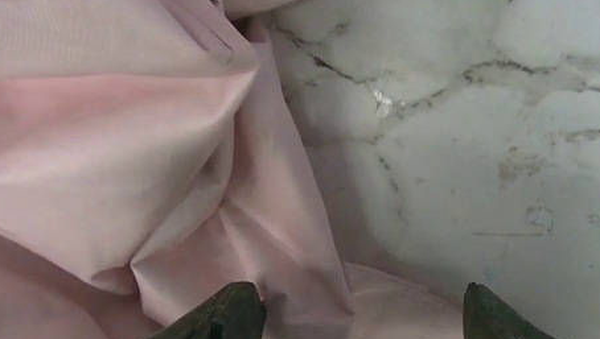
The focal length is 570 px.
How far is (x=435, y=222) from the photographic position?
5.75 inches

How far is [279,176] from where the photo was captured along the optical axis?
0.476ft

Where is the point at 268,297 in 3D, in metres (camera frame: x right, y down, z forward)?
(-0.008, 0.034, 0.151)

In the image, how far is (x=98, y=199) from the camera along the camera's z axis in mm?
141

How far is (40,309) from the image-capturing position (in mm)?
158

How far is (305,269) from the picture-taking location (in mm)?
150

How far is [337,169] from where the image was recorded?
0.506 ft

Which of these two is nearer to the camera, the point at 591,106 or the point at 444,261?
the point at 591,106

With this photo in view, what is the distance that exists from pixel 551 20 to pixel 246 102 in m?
0.07

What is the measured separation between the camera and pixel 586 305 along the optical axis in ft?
0.44

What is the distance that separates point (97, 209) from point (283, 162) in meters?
0.04

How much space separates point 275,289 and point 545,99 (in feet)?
0.27

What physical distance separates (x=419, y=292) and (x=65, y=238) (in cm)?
9.2

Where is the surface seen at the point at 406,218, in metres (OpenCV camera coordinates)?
(0.028, 0.013, 0.150)

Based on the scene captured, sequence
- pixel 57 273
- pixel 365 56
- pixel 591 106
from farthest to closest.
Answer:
pixel 57 273 > pixel 365 56 > pixel 591 106

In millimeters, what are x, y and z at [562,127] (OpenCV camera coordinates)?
(59, -10, 123)

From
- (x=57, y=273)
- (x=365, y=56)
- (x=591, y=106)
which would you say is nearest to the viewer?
(x=591, y=106)

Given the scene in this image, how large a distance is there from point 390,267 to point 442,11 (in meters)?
0.07

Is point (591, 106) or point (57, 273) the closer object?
point (591, 106)

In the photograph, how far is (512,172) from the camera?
132 mm

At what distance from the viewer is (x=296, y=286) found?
15.0cm

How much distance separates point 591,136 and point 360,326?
0.284 feet

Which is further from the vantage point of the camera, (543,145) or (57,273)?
(57,273)
